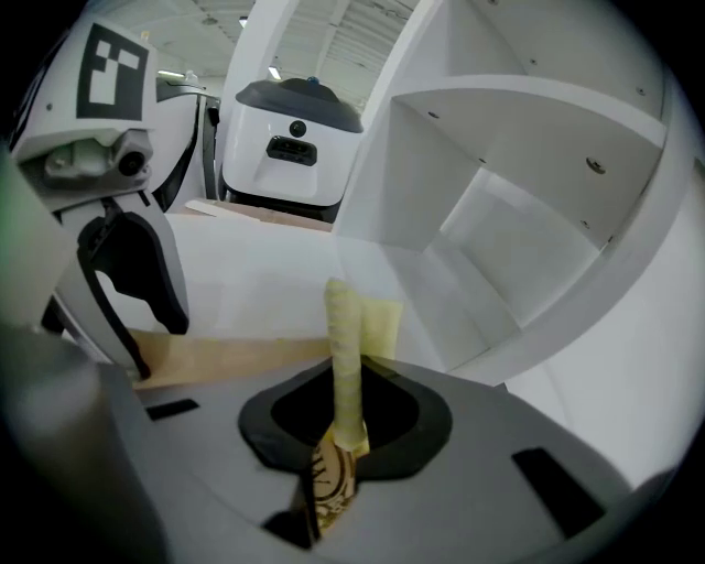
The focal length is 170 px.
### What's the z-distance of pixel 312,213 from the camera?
646 mm

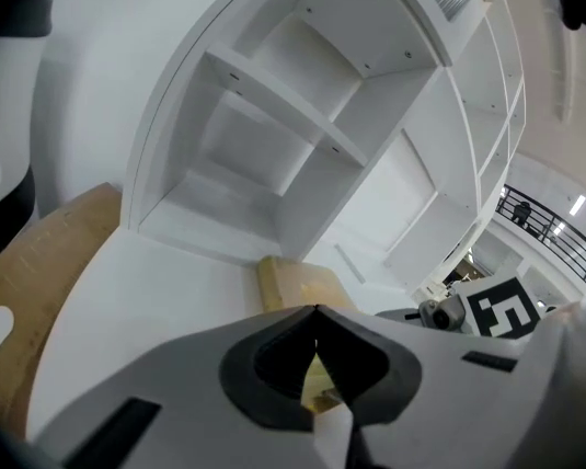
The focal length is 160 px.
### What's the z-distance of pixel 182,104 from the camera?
145 mm

